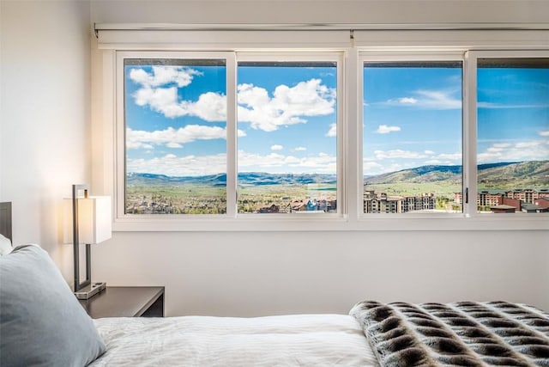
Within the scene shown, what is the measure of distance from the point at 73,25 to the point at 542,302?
11.7 feet

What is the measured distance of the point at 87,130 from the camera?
8.71 ft

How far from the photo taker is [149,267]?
272cm

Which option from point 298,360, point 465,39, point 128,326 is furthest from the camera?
point 465,39

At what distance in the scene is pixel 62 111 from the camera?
2.34 meters

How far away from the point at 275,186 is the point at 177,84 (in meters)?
0.97

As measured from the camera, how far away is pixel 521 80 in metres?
2.79

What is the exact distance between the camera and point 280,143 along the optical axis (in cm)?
281

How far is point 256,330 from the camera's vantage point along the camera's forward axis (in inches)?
57.0

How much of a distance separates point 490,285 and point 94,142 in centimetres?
285

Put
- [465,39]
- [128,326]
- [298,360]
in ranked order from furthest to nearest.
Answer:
[465,39] → [128,326] → [298,360]

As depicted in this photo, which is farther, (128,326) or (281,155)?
(281,155)

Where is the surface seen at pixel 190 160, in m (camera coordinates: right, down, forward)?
(-0.58, -0.16, 2.79)

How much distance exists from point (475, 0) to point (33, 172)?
114 inches

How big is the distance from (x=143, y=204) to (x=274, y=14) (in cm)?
158

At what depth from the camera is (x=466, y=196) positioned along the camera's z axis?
2.79 meters

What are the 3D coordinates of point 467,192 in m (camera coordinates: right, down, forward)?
(1.34, 0.07, 2.78)

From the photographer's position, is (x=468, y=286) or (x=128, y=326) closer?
(x=128, y=326)

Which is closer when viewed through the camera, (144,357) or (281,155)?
(144,357)

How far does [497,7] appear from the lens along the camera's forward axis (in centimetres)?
270

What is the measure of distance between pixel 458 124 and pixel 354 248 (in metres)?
1.13

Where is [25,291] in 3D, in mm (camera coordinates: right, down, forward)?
(-648, 281, 1047)

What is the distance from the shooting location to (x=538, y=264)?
2.75m
